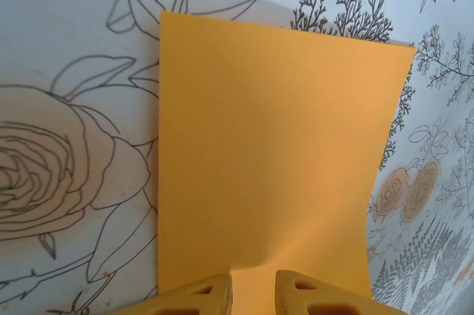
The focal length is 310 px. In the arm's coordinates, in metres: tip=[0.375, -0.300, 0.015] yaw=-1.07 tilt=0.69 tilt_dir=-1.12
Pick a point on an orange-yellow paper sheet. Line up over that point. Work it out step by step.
Orange-yellow paper sheet: pixel (276, 115)
Where the gripper would land: (245, 280)
Error right in the picture ≈ 0.011 m
Error up in the picture ≈ 0.051 m
Picture right, in the arm's axes = (cos(yaw), sin(yaw)) = (cos(-1.07), sin(-1.07)) = (0.480, -0.877)
Picture up, in the arm's axes = (-sin(yaw), cos(yaw)) = (0.877, 0.480)
Move = error right * picture right + error up * picture up = 0.011 * (0.480, -0.877) + 0.051 * (0.877, 0.480) = (0.050, 0.015) m
Goal = tip + move = (0.375, -0.300) + (0.050, 0.015) = (0.425, -0.285) m
Length of the move = sqrt(0.050^2 + 0.015^2) = 0.052 m
Lined up already (within 0.02 m)? 0.052 >= 0.02, so no
